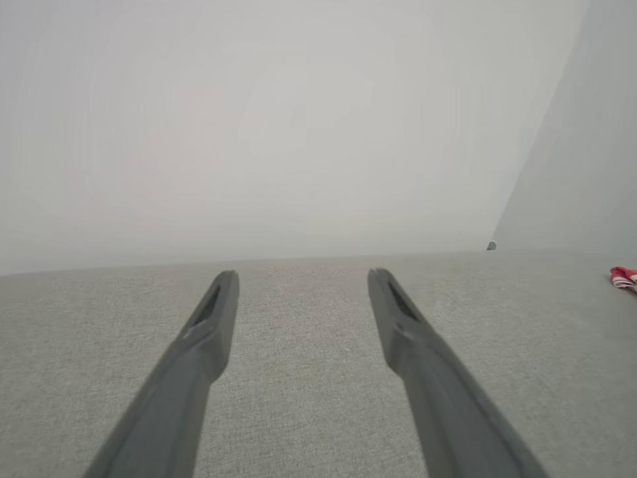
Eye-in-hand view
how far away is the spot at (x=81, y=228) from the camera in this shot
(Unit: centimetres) 49.8
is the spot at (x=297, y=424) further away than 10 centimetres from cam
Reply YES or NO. YES
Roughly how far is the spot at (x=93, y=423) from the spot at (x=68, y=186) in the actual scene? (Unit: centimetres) 38.1
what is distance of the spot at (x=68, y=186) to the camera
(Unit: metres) 0.463
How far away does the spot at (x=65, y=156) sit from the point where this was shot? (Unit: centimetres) 44.3
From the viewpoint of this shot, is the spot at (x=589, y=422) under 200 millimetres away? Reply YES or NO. NO
